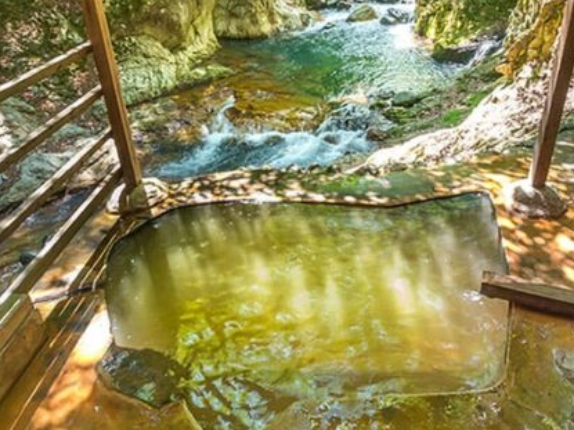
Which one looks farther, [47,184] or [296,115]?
[296,115]

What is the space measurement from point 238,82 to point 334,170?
5.25 metres

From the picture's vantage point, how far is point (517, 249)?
317 centimetres

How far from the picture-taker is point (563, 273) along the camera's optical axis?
2940 millimetres

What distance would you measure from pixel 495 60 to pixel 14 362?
8533mm

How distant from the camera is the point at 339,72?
34.1ft

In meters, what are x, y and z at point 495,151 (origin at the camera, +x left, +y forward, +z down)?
(-2.20, 4.82, -0.67)

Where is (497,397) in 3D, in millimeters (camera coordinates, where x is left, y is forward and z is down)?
(-1005, 2218, 870)

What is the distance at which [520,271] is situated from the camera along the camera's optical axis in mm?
2972

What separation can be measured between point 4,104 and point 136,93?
216cm

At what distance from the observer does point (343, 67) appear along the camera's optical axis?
1069 centimetres

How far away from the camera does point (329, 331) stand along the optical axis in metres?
2.78

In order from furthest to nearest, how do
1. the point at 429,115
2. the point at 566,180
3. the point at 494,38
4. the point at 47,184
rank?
the point at 494,38, the point at 429,115, the point at 566,180, the point at 47,184

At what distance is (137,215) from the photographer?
392 centimetres

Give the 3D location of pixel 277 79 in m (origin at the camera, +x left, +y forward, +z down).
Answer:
(0.19, 10.06, -2.91)

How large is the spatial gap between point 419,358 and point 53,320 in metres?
2.17

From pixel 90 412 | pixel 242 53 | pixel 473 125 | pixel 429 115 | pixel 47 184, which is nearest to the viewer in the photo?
pixel 90 412

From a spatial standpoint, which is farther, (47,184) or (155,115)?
(155,115)

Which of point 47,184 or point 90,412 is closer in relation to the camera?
point 90,412

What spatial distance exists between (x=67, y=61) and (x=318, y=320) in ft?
7.61

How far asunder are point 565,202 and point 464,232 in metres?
0.88

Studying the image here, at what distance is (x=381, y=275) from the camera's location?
3.18 meters

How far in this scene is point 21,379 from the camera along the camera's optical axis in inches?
103
